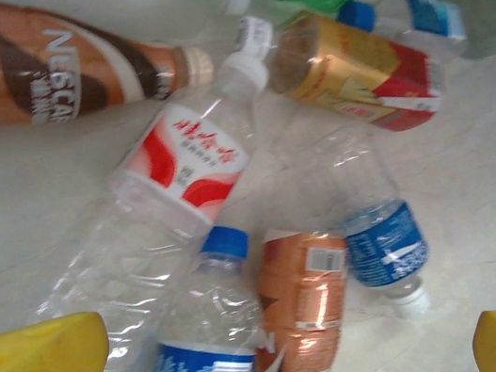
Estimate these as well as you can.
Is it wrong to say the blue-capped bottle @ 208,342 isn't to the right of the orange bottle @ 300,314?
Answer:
No
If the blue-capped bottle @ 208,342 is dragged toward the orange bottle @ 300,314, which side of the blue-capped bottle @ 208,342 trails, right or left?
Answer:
Left
